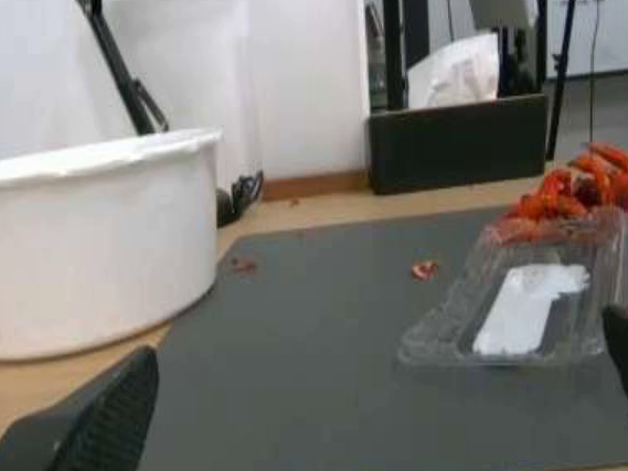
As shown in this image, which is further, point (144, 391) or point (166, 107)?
point (166, 107)

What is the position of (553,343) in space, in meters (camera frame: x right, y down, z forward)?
(0.122, 0.041, 0.267)

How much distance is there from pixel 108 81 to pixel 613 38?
2.299 meters

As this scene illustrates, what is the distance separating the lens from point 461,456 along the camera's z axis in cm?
20.5

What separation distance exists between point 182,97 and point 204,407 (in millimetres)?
610

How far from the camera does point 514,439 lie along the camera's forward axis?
209mm

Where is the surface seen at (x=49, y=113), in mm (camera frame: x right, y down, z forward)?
(-399, -137, 835)

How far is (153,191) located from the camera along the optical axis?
348 mm

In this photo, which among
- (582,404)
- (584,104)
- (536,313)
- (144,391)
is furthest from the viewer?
(584,104)

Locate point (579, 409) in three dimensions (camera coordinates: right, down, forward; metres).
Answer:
(0.113, 0.056, 0.221)

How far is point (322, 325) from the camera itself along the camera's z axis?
341 mm

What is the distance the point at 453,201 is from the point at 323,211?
15.5 cm

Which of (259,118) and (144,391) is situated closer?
(144,391)

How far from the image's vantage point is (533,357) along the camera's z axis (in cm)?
24.5

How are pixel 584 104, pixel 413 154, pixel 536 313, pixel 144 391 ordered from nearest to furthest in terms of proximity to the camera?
pixel 144 391, pixel 536 313, pixel 413 154, pixel 584 104

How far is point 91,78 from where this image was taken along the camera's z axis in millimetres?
823

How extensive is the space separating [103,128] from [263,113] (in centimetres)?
25.4

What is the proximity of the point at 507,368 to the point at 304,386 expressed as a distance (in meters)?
0.101

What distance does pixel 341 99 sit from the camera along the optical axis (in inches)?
30.03

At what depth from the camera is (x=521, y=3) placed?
1266mm

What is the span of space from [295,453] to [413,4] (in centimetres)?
80.1

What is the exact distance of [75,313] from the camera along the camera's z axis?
340mm

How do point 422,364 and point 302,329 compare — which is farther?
point 302,329
